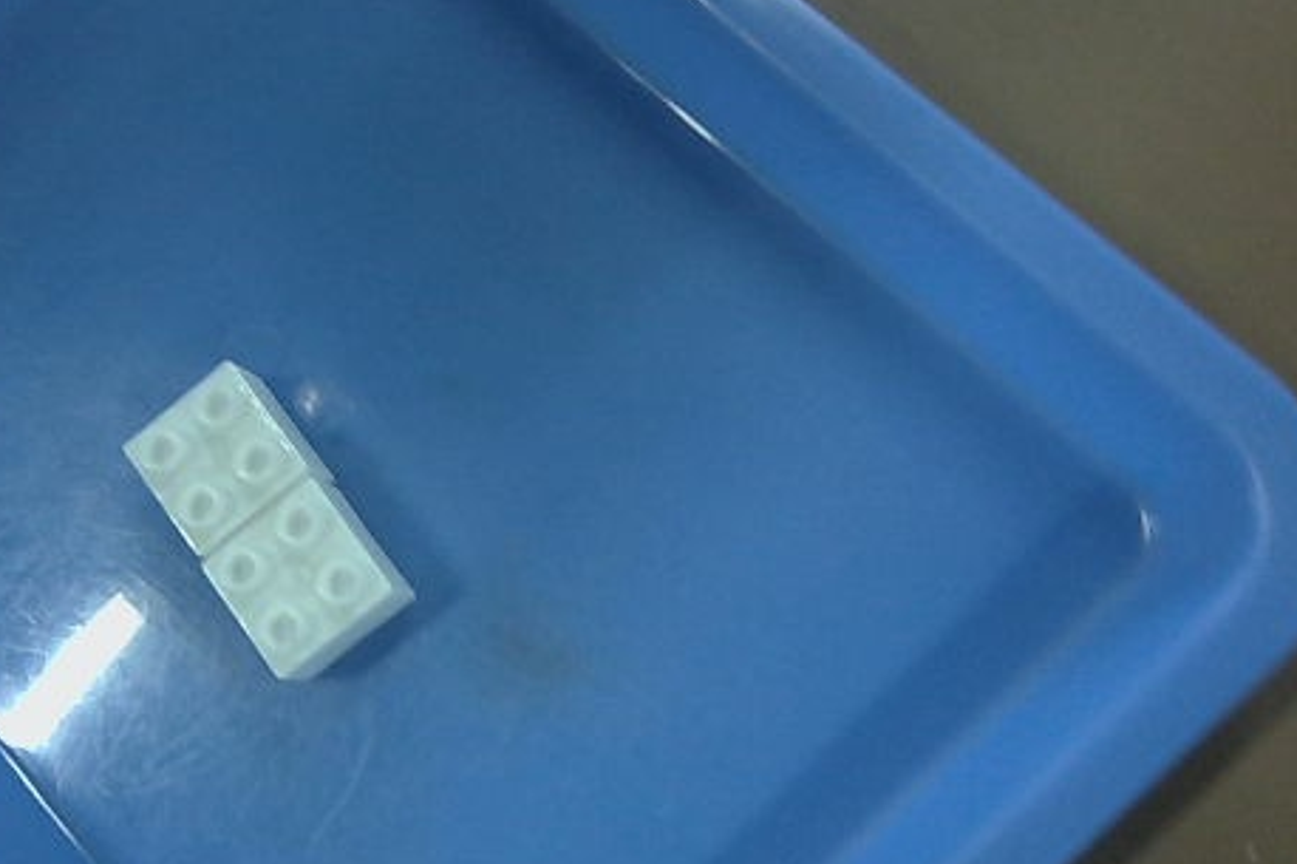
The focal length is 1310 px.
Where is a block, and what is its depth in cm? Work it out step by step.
Pixel: (304, 579)
Edges: (258, 517), (353, 643)
Size in the image = sqrt((353 - 258)**2 + (643 - 517)**2) = 158 px
Actual size ~ 3.5 cm
Depth = focal length * actual size / size in the image = 1310 * 3.5 / 158 = 29.0 cm
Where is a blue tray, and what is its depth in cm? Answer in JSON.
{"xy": [839, 525], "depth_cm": 27.8}
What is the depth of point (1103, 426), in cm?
26.0
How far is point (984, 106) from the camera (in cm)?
28.5
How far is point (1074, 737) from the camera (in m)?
0.238
